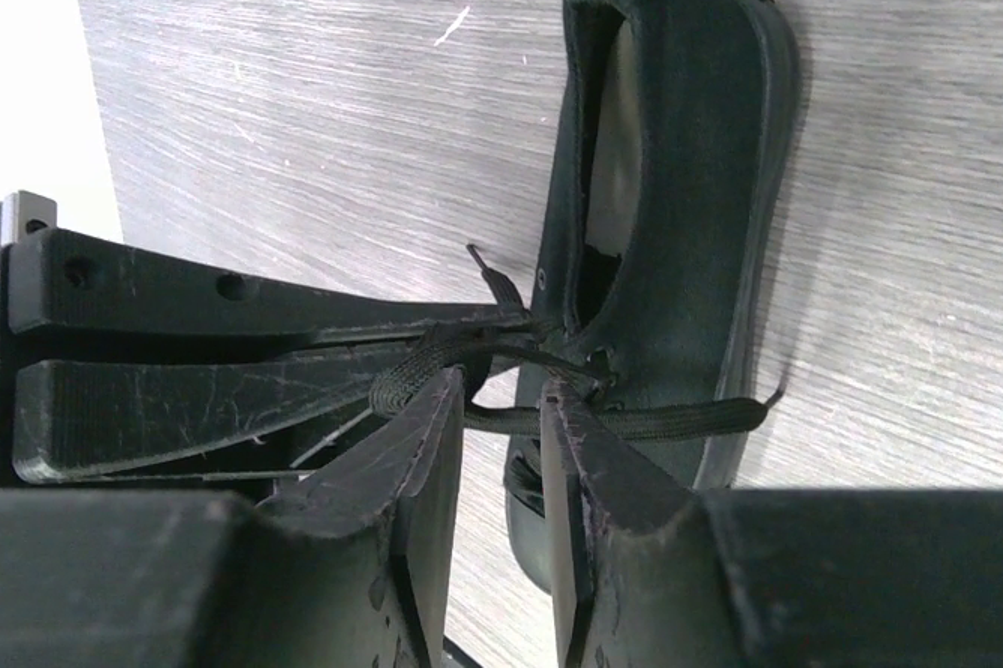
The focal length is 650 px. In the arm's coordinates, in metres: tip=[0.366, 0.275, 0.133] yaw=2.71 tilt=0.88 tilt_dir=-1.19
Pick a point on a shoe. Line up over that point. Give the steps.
Shoe: at (683, 81)
Spot straight below the gripper: (627, 322)
Offset right in the picture ≈ 0.010 m
Offset up in the picture ≈ 0.066 m
Picture right, in the arm's axes = (cos(yaw), sin(yaw)) = (cos(2.71), sin(2.71)) = (-0.908, 0.418)
Picture up, in the arm's axes = (-sin(yaw), cos(yaw)) = (-0.418, -0.908)
Move = offset right * picture right + offset up * picture up = 0.010 * (-0.908, 0.418) + 0.066 * (-0.418, -0.908) = (-0.037, -0.056) m
Target = tip + move = (0.366, 0.275) + (-0.037, -0.056) = (0.329, 0.219) m
Distance to move = sqrt((-0.037)^2 + (-0.056)^2) = 0.067 m
Lined up before the move (within 0.02 m)? 0.067 >= 0.02, so no
